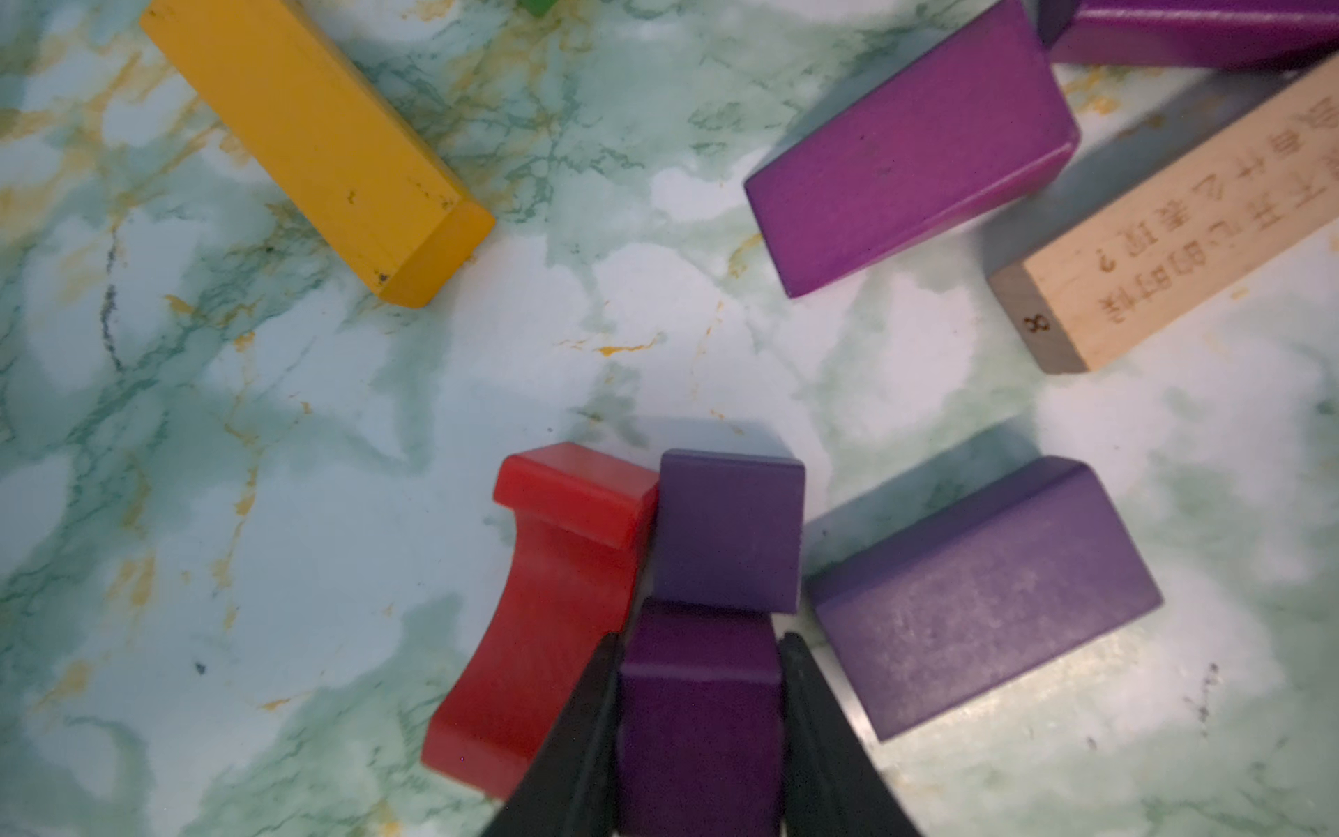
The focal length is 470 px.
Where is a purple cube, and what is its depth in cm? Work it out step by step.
Pixel: (1011, 577)
Endpoints: (842, 664), (1120, 522)
Apparent size = √((1120 − 842)² + (664 − 522)²) = 312 px
True size ≈ 6.0 cm
Distance from the camera = focal length × true size ÷ apparent size = 470 × 6.0 ÷ 312 = 9.0 cm
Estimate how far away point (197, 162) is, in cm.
12.6
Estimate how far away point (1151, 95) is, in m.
0.105
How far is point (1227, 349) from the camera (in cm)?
10.3
